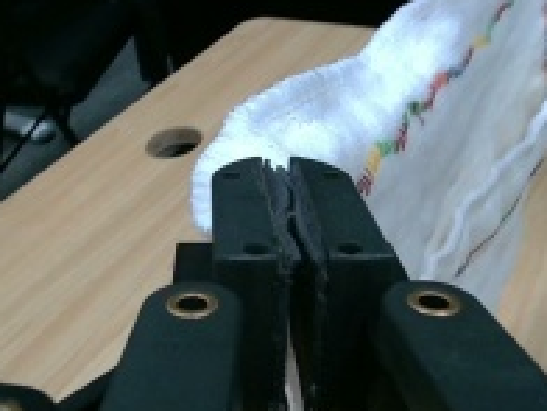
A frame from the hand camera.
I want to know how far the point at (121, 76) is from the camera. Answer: That's 2068 millimetres.
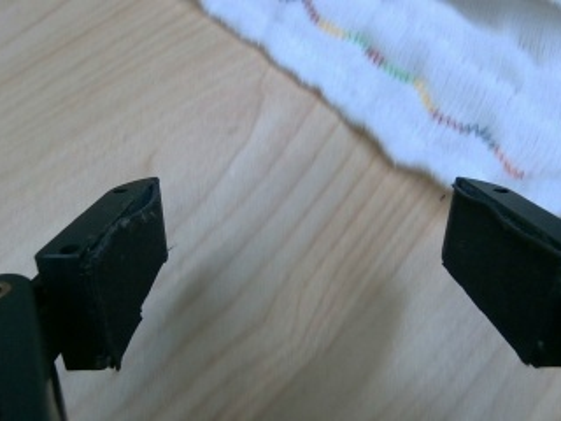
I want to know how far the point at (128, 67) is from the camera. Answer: That's 147 millimetres.
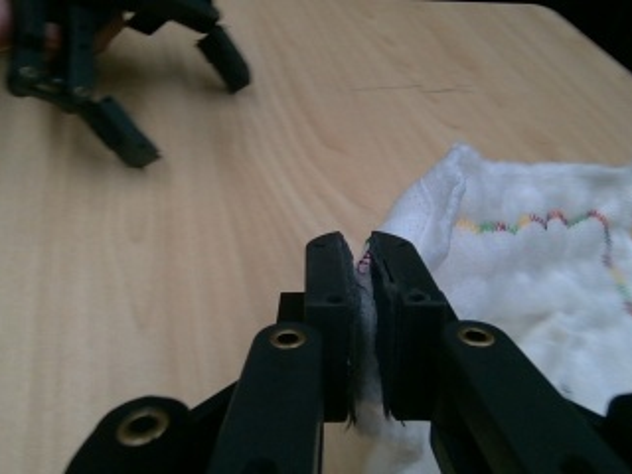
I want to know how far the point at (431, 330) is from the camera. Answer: That's 75 millimetres.
